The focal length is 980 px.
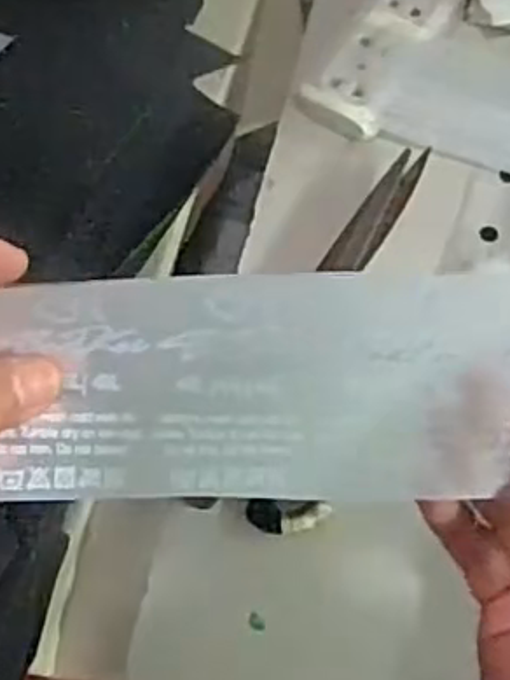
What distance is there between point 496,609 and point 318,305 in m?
0.134

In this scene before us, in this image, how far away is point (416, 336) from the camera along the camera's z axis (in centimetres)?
34.0

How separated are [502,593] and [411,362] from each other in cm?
9.7

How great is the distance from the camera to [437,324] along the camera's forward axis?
0.340 metres

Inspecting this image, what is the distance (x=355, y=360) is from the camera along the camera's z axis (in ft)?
1.113

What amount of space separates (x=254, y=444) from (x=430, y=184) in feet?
0.968

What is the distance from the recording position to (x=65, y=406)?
13.11 inches

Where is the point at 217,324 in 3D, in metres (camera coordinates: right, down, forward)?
(-0.012, -0.006, 0.326)

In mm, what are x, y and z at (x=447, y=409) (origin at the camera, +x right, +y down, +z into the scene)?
(68, 23, 350)

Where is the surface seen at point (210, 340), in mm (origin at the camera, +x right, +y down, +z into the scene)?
(-15, -1, 328)

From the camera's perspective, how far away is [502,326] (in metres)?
0.340

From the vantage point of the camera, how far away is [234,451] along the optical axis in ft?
1.109

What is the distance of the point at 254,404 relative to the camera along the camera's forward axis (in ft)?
1.108

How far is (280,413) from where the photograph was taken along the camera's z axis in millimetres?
339

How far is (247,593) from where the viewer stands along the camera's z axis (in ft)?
1.678

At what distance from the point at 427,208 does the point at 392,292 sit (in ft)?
0.848

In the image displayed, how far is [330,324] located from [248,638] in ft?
0.743
